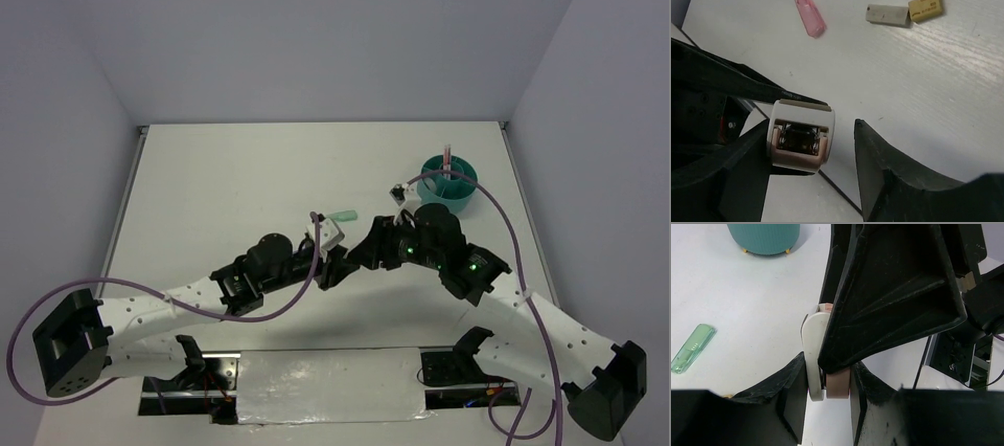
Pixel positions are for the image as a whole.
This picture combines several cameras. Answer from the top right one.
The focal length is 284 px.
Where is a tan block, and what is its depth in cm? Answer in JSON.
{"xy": [924, 6], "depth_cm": 30.1}
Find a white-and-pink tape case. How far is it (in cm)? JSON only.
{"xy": [800, 135], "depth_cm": 12.3}
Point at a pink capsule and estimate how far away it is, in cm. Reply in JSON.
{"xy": [808, 12], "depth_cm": 40.7}
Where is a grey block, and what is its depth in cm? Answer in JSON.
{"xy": [887, 14], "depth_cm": 32.9}
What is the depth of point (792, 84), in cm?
43.0
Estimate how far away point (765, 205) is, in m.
0.44
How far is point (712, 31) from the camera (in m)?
0.59
